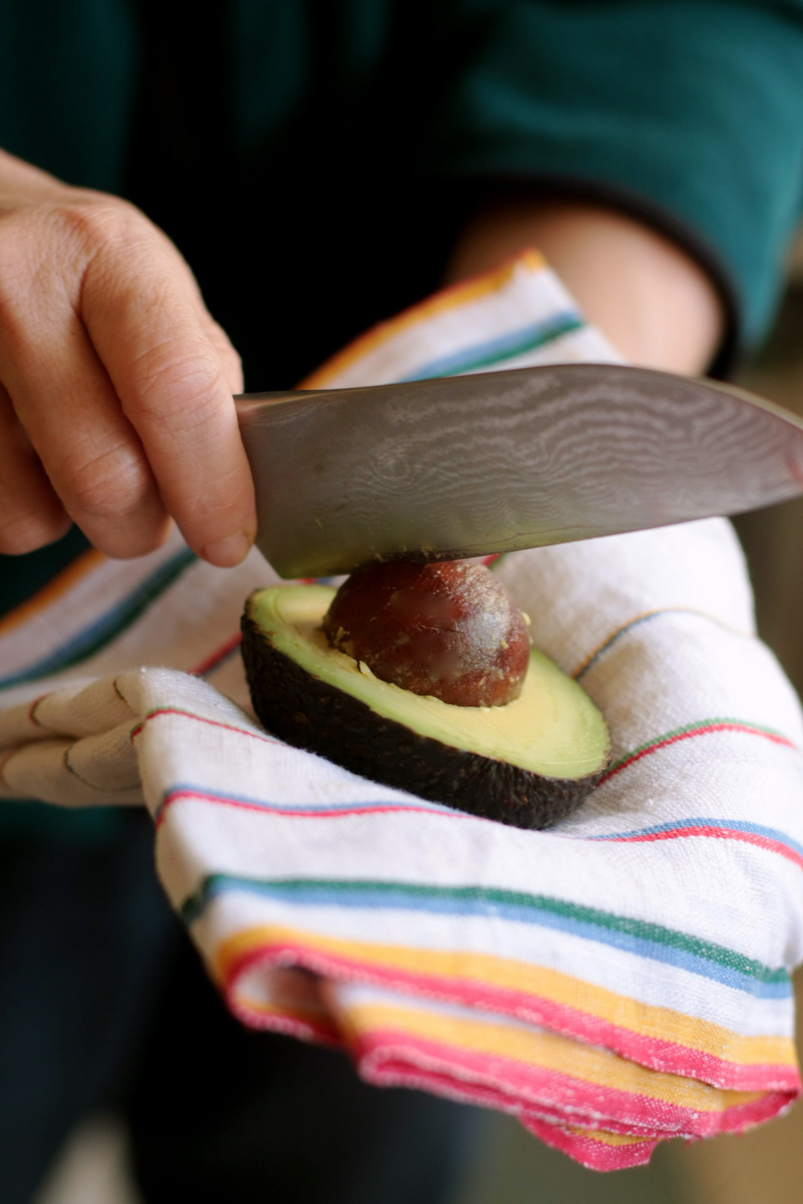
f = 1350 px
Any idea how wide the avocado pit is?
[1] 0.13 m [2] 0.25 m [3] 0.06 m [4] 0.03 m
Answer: [4]
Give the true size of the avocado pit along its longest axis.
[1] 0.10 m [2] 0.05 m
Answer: [2]
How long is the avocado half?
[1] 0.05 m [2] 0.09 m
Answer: [2]
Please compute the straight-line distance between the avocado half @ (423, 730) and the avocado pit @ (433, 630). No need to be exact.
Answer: 0.03 m
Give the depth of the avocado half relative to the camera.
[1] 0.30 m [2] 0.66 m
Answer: [1]
